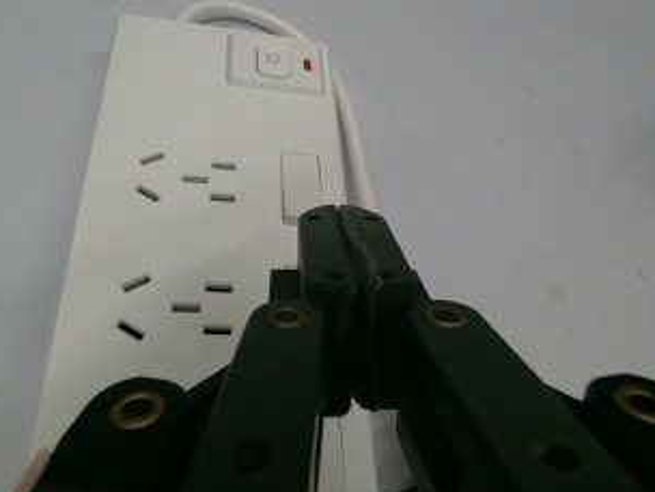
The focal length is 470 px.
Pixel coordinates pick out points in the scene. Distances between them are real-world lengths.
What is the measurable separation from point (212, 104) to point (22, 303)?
0.298 feet

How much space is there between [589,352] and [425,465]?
14.5 cm

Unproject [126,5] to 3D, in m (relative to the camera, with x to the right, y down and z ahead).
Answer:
(-0.094, -0.112, 0.211)

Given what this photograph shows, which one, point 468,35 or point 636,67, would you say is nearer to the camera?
point 468,35

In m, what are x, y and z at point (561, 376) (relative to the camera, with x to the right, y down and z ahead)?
(0.088, 0.049, 0.179)

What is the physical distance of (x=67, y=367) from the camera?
11.6cm

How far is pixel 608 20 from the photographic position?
12.28 inches

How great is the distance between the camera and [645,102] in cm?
27.8

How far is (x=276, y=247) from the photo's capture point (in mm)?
146

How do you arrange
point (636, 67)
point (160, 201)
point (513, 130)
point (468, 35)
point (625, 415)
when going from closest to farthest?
point (625, 415), point (160, 201), point (513, 130), point (468, 35), point (636, 67)

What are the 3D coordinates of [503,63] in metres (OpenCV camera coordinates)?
(0.096, -0.100, 0.259)

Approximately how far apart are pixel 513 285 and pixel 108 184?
0.510 feet

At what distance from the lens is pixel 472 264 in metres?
0.191

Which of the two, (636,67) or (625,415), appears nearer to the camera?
(625,415)

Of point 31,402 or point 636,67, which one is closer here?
point 31,402

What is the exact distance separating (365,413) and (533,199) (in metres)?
0.146

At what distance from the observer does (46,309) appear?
14.4 cm

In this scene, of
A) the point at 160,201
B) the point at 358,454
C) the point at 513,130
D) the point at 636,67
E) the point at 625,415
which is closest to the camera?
the point at 625,415

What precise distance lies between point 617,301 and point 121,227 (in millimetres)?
198

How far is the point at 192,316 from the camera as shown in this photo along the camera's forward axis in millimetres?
130

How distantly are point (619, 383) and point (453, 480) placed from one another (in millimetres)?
26

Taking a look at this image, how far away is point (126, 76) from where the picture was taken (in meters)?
0.162

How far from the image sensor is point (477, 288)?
7.36 inches
